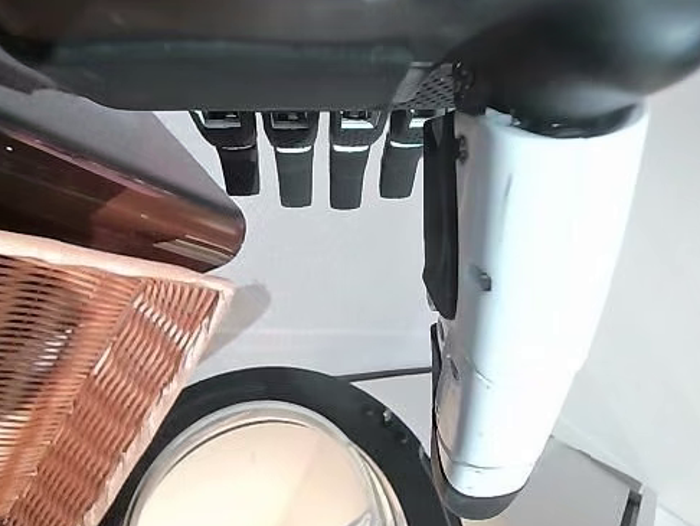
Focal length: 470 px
How much distance separates the camera from point (33, 149) (mm)? Digits only.
262
I'd like the distance from the camera to point (177, 242). (Unit: mm) Digits only.
347
Work out how far point (202, 482) is from the camera's viewpoint. (Unit: mm) Digits only.
529
So which is further, point (164, 446) or point (130, 323)?
point (164, 446)
How far off is point (107, 470) from whoever took this picture (mm)? Digits only.
370
Could you estimate how far point (33, 510) is from the camera (mm)? Digits only.
388
